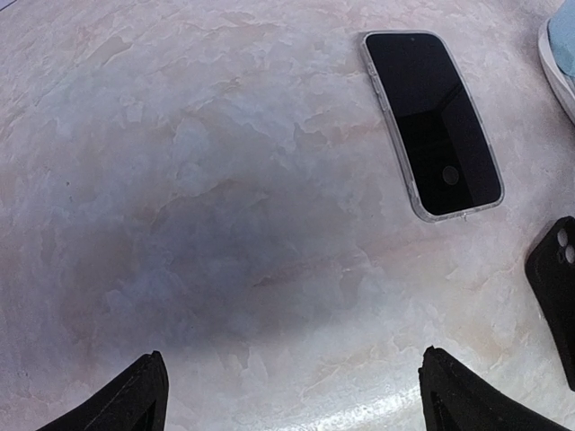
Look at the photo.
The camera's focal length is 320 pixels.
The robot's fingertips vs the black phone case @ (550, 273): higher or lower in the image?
lower

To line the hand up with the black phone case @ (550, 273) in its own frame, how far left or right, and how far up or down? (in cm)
right: 20.3 centimetres, down: 3.4 centimetres

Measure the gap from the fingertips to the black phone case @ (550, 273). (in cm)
22.2 centimetres

